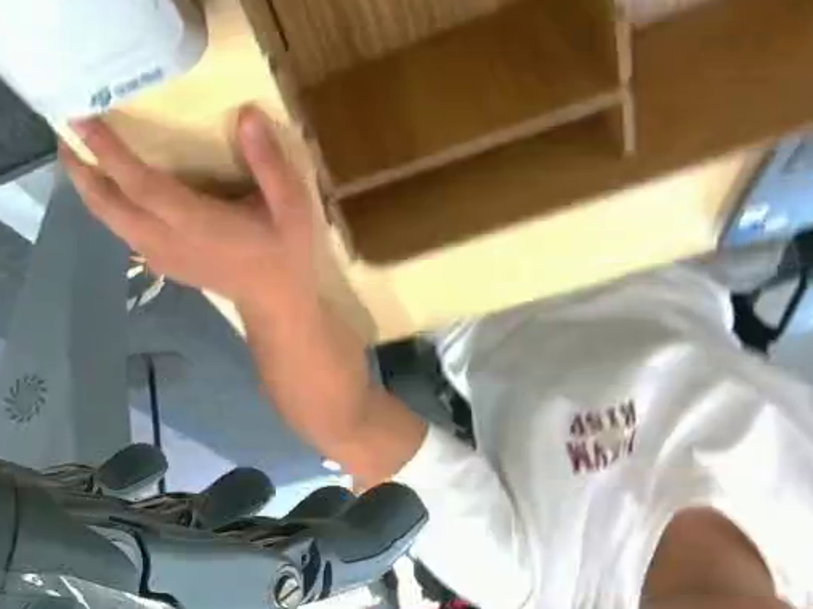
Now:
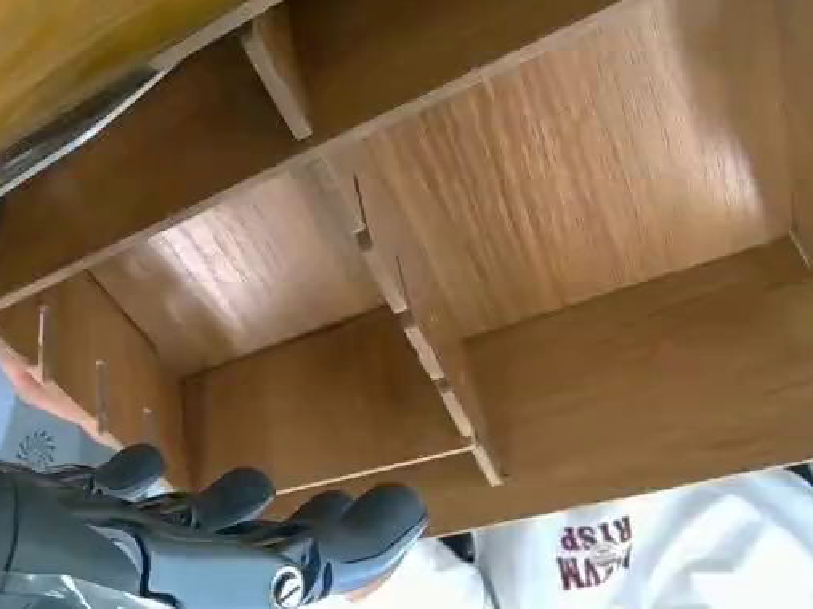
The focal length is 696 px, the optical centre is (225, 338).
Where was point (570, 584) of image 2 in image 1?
[580, 466]
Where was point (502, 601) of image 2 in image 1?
[515, 487]
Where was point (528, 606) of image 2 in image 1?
[540, 491]
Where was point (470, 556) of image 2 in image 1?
[481, 450]
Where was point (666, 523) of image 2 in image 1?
[669, 408]
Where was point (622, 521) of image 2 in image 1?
[628, 406]
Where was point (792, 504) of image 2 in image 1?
[784, 386]
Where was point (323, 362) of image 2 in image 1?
[459, 53]
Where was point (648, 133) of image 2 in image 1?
out of view
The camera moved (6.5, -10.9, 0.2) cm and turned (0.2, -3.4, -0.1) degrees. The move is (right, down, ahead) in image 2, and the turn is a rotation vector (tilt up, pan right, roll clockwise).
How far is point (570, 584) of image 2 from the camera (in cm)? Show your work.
Same point in image 1: (580, 466)
Lens distortion: small
Without the rotation = (580, 466) rotated by (-0.2, 3.4, 0.1) degrees = (634, 473)
Shift in y = 473 − 584 = -111 px
Pixels from centre = 473 − 338 = 135 px
Depth = (focal length × move down − pixels from centre × move ahead) ÷ shift = (696 × (-10.9) − 135 × 0.2) ÷ (-111) = (-7586.4 − 27) ÷ (-111) = -7613.4 ÷ (-111) = 68.6 cm
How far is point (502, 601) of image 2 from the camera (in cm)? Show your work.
Same point in image 1: (515, 487)
Lens distortion: small
Without the rotation = (515, 487) rotated by (-0.2, 3.4, 0.1) degrees = (565, 494)
Shift in y = 494 − 601 = -107 px
Pixels from centre = 494 − 338 = 156 px
Depth = (focal length × move down − pixels from centre × move ahead) ÷ shift = (696 × (-10.9) − 156 × 0.2) ÷ (-107) = (-7586.4 − 31.2) ÷ (-107) = -7617.6 ÷ (-107) = 71.2 cm
